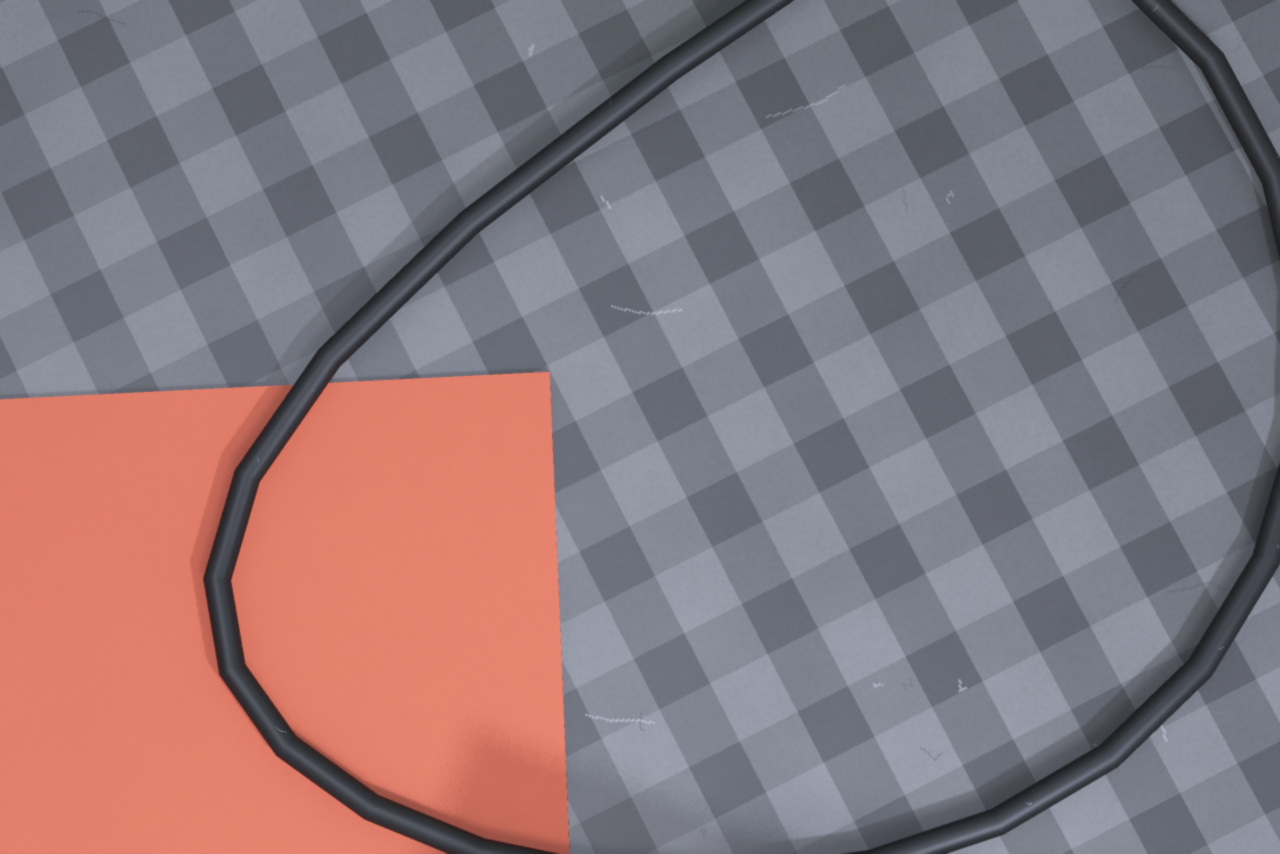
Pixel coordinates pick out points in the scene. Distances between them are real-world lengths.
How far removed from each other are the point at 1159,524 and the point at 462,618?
12.0 centimetres

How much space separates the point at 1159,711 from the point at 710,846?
7.9cm

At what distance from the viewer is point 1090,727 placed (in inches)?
20.66

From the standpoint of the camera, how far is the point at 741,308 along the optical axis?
53.9 cm

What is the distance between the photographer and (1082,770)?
0.518 meters

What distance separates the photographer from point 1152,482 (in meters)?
0.532

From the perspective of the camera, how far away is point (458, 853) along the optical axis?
0.518 metres

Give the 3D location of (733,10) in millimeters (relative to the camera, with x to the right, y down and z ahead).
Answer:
(16, -73, 544)

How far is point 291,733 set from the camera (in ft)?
1.717

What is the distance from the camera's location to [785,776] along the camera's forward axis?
0.525 m

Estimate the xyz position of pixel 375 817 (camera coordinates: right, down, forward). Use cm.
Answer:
(-4.4, 6.5, 52.0)

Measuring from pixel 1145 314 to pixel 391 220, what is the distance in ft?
0.434

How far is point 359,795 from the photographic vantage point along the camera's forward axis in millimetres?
520

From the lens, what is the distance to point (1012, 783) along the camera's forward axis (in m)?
0.523

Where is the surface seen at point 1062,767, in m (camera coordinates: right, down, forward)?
(0.071, 0.057, 0.519)

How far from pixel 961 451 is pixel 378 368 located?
0.334ft

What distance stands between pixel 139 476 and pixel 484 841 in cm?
8.7

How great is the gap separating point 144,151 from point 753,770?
15.2 cm
